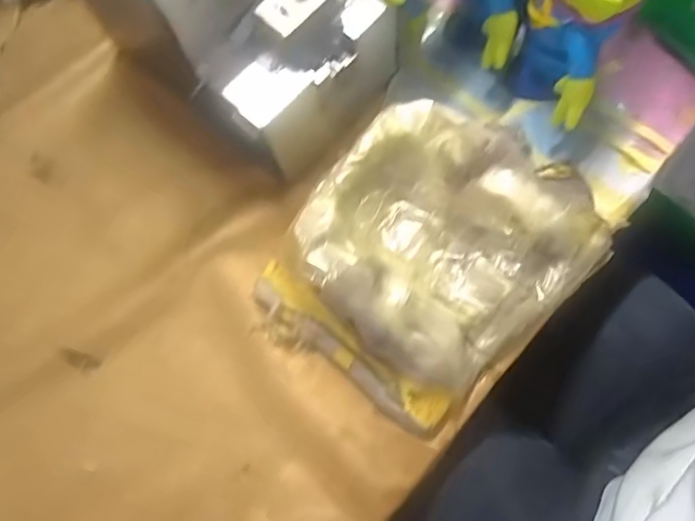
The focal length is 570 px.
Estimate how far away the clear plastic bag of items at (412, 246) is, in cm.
36.7
